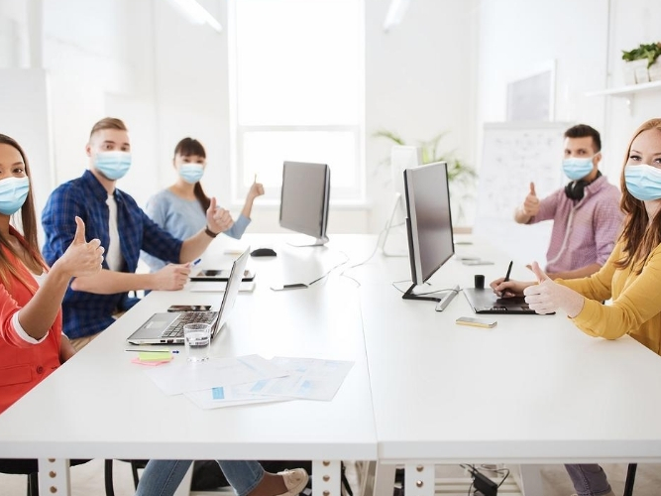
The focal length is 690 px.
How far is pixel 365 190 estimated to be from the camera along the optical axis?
21.2 ft

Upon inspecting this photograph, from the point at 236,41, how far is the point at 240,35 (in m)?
0.07

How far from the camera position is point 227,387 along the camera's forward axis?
1.57m

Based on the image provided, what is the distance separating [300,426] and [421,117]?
5299mm

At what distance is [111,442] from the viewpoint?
4.24 feet

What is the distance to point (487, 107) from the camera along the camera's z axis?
589 centimetres

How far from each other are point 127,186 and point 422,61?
2.84 metres

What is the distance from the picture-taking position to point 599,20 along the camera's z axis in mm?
3756

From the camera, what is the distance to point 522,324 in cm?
209

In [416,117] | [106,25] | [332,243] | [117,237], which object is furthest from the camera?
[416,117]

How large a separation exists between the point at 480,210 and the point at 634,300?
276 cm

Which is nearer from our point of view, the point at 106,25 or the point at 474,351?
the point at 474,351

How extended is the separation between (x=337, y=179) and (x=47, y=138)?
10.6 ft

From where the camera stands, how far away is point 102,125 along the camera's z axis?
2867 millimetres

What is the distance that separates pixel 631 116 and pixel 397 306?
186 cm

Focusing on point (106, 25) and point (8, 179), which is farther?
point (106, 25)

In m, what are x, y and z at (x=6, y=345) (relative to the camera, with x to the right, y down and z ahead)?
(-0.87, 0.26, 1.86)

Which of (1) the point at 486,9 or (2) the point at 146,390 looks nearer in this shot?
(2) the point at 146,390

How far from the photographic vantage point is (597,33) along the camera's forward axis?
3789 millimetres

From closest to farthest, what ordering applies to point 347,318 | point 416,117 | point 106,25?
point 347,318, point 106,25, point 416,117

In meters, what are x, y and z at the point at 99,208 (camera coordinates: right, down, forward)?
(-0.92, -0.16, 2.78)

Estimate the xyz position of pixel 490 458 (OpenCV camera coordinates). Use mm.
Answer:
(298, 394, 1288)

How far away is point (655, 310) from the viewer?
5.97ft
